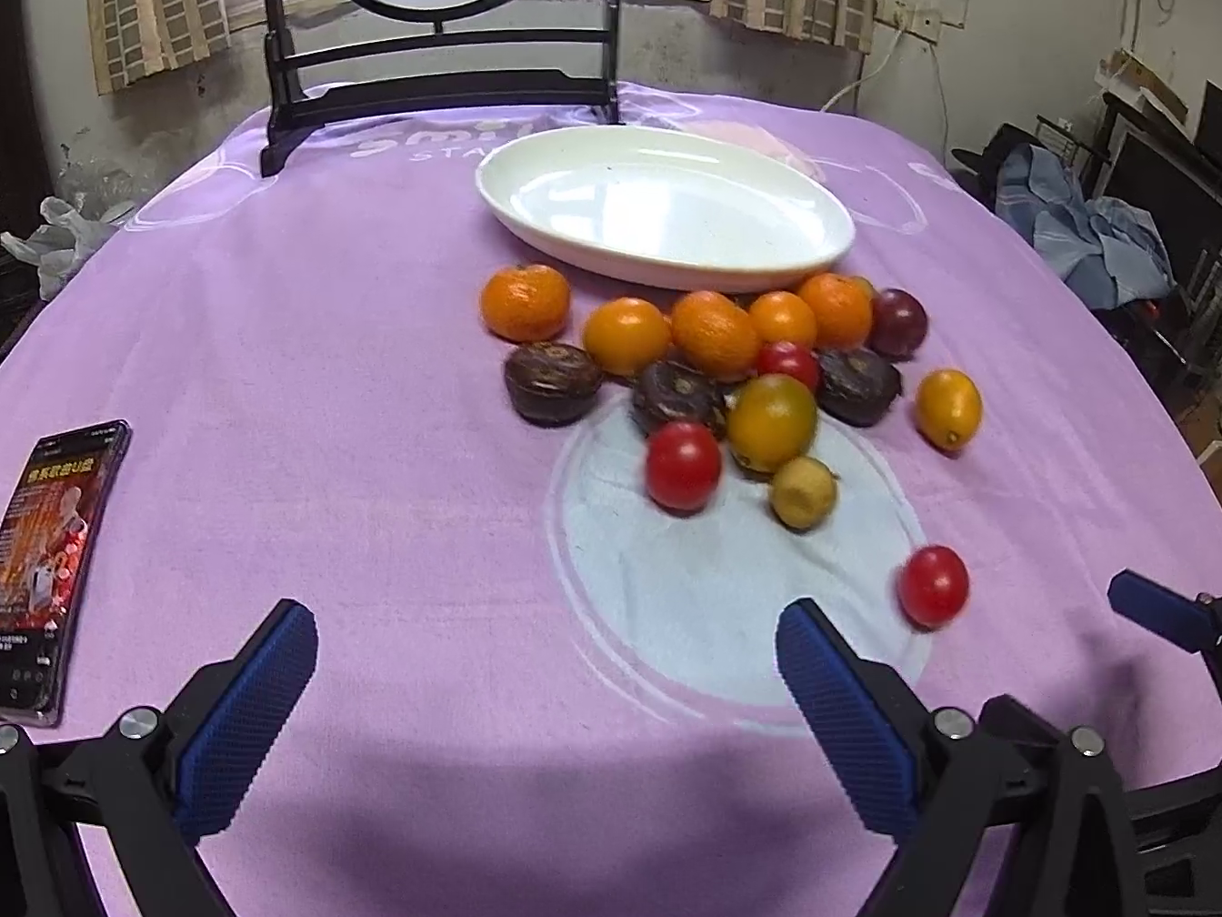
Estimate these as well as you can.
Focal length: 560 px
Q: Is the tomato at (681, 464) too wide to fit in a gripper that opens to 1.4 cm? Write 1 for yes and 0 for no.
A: 1
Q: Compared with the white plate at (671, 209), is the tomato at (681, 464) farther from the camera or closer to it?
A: closer
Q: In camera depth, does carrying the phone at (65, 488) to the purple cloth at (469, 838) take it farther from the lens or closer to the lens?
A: closer
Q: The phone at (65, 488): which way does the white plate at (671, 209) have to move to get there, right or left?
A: left
